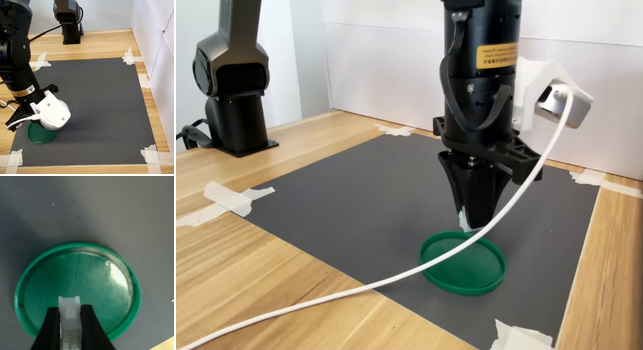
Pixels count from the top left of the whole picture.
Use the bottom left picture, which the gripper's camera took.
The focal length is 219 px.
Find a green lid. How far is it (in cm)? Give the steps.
Location: (95, 281)
Edges: (15, 289), (141, 293)
Span in the image = √((141 - 15)² + (293 - 289)²) = 126 px
True span ≈ 8.8 cm
Depth = focal length × true span / span in the image = 219 × 8.8 / 126 = 15.3 cm
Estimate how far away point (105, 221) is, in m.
0.139
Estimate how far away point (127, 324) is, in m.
0.166
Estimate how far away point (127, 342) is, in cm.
18.0
